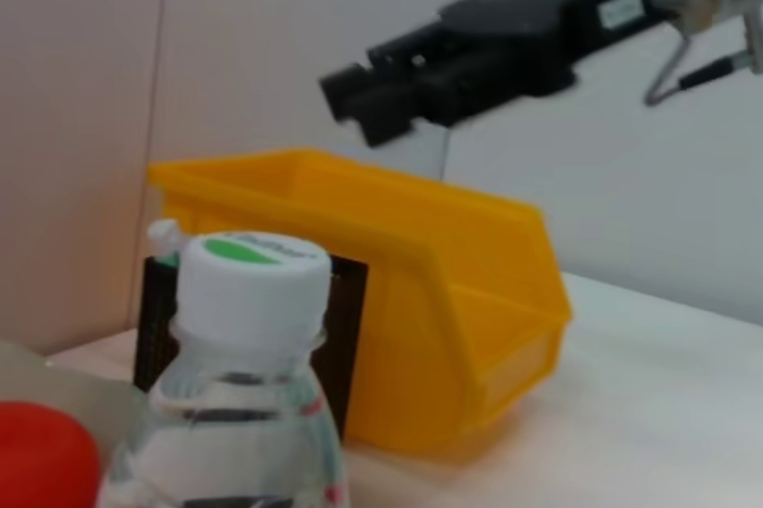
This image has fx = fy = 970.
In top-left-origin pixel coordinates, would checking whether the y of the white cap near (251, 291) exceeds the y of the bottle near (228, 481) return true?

no

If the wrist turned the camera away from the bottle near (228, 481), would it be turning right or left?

right

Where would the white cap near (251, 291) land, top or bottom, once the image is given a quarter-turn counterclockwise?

bottom

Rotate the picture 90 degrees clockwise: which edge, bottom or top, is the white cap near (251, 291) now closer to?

top

